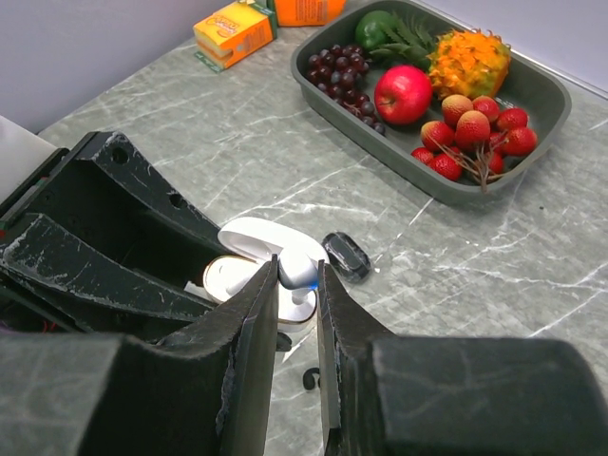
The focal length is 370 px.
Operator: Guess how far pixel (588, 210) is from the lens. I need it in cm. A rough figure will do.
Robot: ~48 cm
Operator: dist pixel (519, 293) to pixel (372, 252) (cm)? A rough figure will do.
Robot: ~18 cm
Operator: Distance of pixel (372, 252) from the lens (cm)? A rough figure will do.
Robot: ~46 cm
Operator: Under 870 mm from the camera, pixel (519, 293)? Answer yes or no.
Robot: yes
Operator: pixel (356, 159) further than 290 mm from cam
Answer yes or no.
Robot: yes
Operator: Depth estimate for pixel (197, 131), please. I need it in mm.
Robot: ~558 mm
